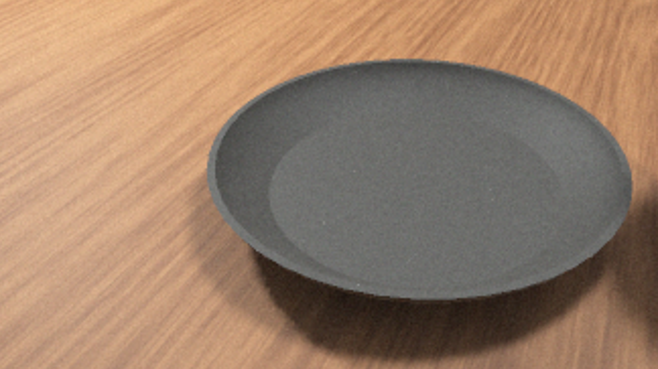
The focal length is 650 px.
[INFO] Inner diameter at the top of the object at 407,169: 8.5 in
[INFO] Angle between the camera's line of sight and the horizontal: 36°
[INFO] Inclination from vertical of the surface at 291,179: 90°
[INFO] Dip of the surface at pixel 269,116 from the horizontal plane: 45°
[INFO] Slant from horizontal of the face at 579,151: 41°
